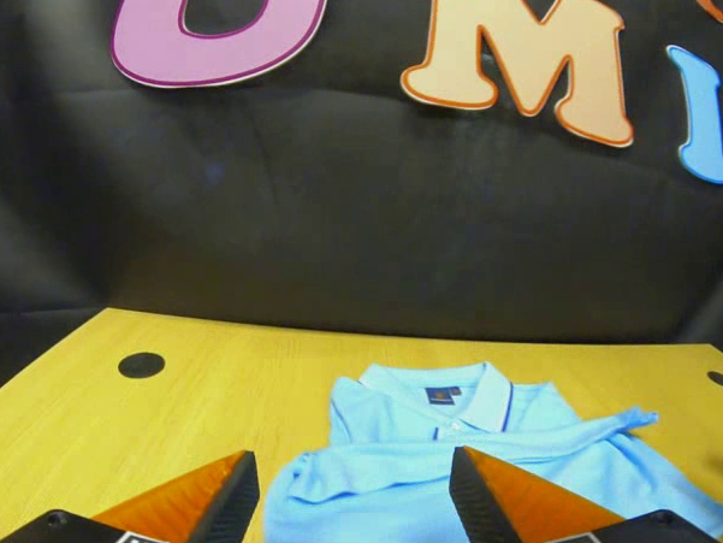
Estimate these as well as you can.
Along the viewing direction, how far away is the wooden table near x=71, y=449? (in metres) 0.215 metres
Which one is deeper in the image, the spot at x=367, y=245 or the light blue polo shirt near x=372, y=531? The spot at x=367, y=245
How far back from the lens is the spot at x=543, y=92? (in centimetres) 37.9 centimetres
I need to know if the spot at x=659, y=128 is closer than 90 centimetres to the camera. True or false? True
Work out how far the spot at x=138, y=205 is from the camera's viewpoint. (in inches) 15.7 inches
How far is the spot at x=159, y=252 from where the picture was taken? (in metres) 0.426 metres
